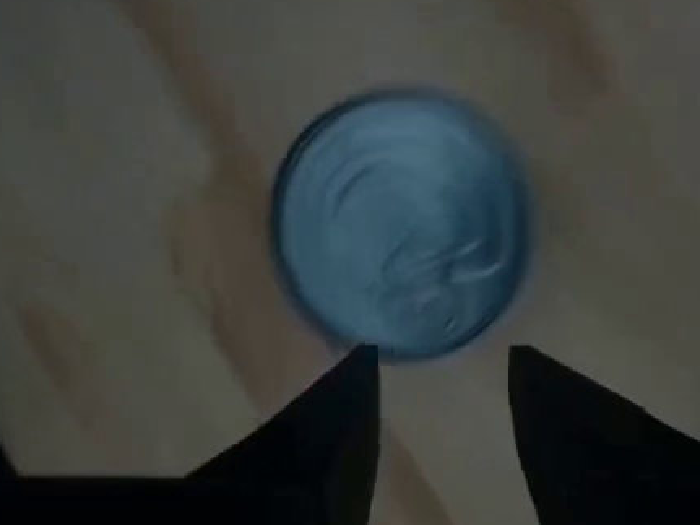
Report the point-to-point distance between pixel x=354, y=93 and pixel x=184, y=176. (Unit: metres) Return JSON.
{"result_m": 0.081}

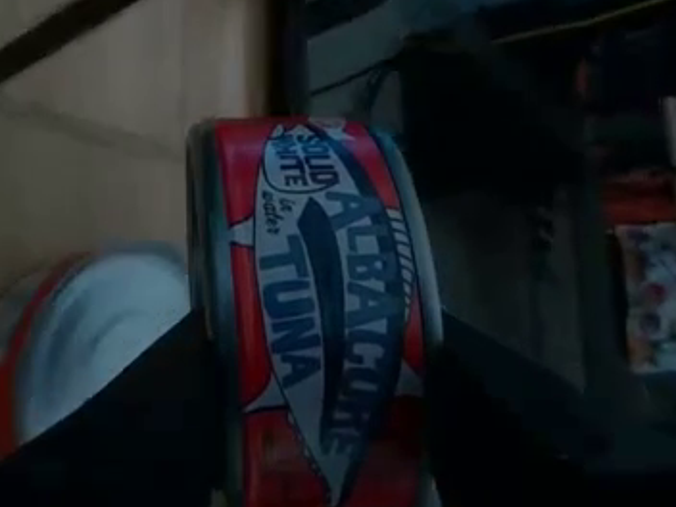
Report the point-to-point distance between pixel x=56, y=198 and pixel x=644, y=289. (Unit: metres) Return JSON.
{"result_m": 2.836}

